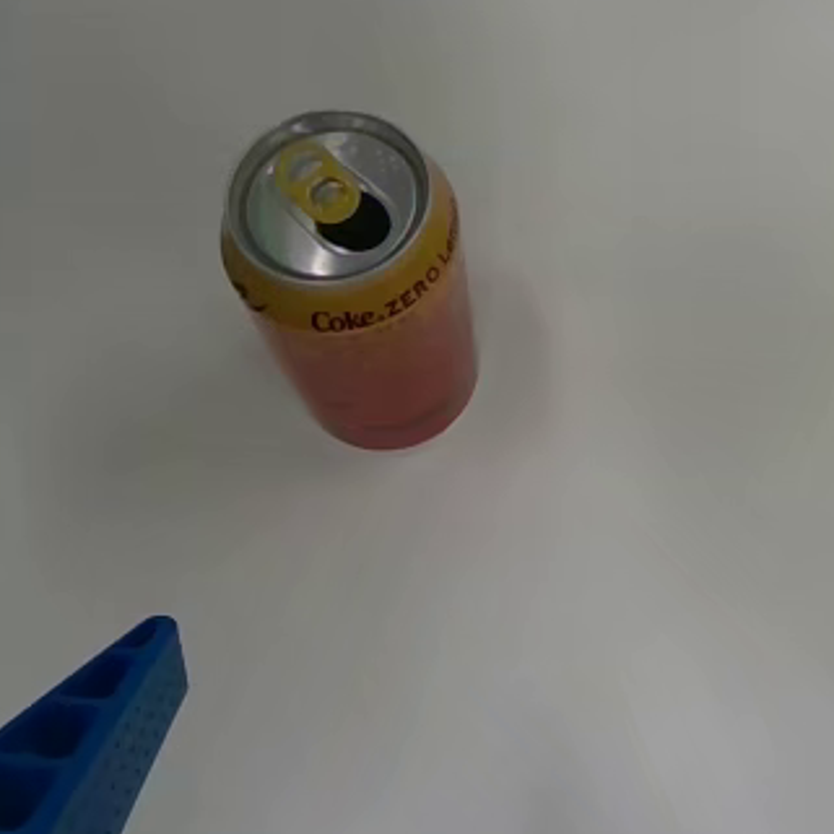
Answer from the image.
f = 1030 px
Prompt: From this photo, how wide is the can? A rough figure will do. Tell me briefly.
Response: Around 60 millimetres across.

Prompt: Tell me the distance from the viewpoint to the can. A rough figure will do. Tell me briefly.
Response: The camera is 263 millimetres from the can.

